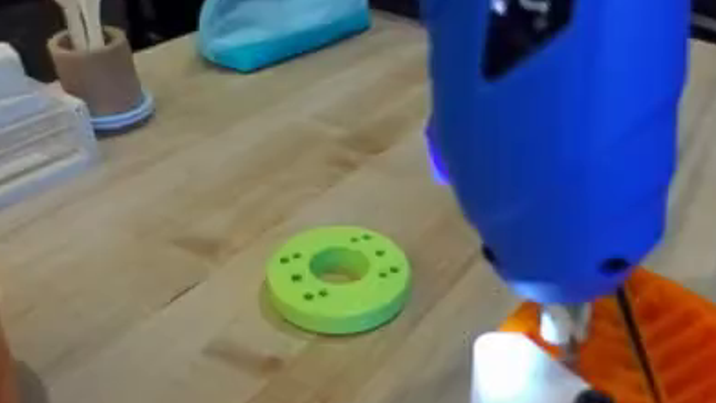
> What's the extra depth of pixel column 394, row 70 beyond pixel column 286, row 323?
The extra depth of pixel column 394, row 70 over pixel column 286, row 323 is 322 mm.
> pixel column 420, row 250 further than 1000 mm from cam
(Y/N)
N
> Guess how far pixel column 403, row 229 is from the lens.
Along the camera's viewing axis, pixel column 403, row 229 is 486 mm out.
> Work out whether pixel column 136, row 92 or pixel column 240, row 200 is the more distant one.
Between pixel column 240, row 200 and pixel column 136, row 92, the one that lies farther from the camera is pixel column 136, row 92.
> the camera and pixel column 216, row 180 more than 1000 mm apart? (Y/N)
N
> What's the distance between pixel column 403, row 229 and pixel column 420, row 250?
Between pixel column 403, row 229 and pixel column 420, row 250, the distance is 27 mm.
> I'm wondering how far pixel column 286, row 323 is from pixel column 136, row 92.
Straight-line distance, pixel column 136, row 92 to pixel column 286, row 323: 294 mm.
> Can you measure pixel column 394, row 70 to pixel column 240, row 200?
The Euclidean distance from pixel column 394, row 70 to pixel column 240, row 200 measures 282 mm.
